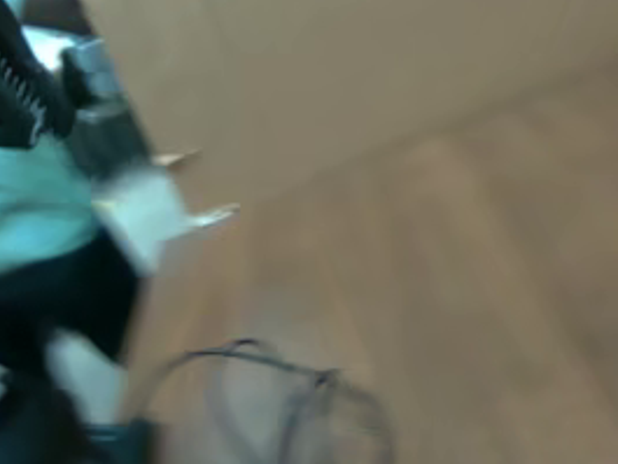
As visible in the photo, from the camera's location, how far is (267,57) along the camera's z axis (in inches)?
38.87

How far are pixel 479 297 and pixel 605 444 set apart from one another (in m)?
0.202

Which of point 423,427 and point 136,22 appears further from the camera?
point 136,22

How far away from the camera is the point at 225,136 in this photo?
1.029 meters

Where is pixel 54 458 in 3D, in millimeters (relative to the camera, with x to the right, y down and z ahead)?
(-167, 148, 509)

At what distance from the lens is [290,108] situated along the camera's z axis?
1020 millimetres

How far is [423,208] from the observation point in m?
0.868

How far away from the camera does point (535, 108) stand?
3.255ft

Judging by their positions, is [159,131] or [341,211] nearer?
[341,211]

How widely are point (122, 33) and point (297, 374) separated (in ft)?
1.704

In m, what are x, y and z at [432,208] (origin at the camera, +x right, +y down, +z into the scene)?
(0.140, -0.028, 0.862)

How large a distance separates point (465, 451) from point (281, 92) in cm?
59.2

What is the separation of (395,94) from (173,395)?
517 millimetres

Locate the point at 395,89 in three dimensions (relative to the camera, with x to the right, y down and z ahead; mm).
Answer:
(118, -196, 1025)

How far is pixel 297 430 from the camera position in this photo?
63.2 centimetres

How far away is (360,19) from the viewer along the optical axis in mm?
981

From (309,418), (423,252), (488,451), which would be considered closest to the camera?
(488,451)

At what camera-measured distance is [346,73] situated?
100.8cm

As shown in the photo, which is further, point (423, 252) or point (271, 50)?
point (271, 50)

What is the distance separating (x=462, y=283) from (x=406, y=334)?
0.262 feet

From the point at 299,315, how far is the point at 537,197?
0.282 metres

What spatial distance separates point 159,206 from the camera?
1.089m

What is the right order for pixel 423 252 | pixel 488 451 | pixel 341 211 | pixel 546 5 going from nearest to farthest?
1. pixel 488 451
2. pixel 423 252
3. pixel 341 211
4. pixel 546 5
